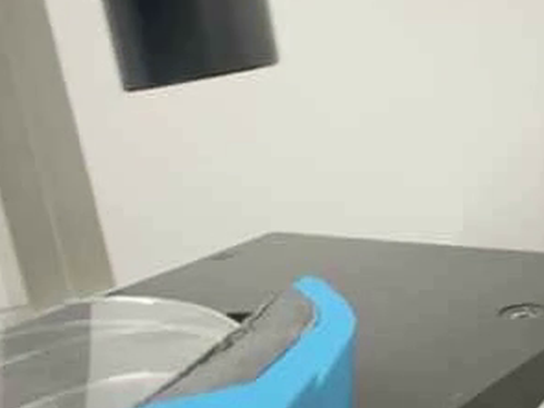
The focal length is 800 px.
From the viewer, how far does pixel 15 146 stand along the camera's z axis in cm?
31.3

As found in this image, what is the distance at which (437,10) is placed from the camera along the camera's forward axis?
40.3cm

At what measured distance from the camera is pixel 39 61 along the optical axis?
31.5 centimetres

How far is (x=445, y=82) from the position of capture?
0.412 m

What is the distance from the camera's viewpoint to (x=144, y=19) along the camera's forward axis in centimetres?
20.9

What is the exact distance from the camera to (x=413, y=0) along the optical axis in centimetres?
41.1

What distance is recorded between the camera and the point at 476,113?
404 mm

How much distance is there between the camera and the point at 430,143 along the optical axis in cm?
42.8
